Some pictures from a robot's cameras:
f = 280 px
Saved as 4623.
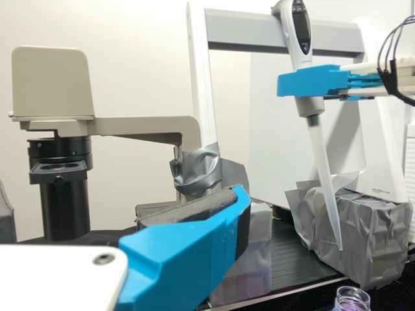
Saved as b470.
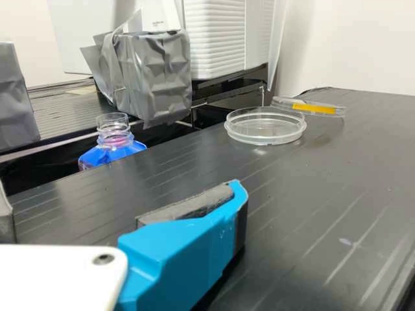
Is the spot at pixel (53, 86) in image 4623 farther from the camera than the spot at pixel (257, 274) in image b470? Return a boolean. true
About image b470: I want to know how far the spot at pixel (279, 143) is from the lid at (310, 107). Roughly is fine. 13 cm
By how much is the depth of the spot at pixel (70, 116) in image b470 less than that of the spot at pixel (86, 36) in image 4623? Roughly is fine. 61 cm
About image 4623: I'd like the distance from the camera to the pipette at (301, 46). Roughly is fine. 36 cm
